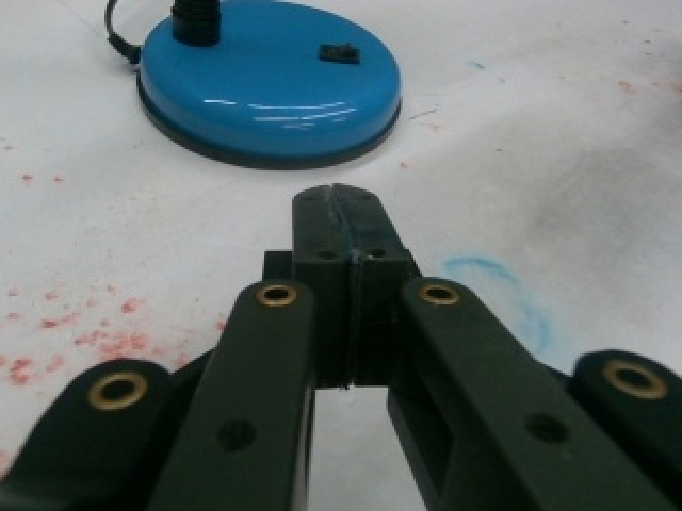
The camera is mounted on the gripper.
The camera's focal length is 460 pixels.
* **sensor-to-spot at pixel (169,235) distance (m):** 0.177
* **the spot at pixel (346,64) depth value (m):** 0.242
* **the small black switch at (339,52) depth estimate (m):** 0.243
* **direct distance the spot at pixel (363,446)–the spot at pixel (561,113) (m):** 0.247
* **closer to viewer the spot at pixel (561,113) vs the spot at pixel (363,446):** spot at pixel (363,446)
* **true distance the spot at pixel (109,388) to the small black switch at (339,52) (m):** 0.225
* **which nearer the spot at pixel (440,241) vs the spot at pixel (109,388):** spot at pixel (109,388)
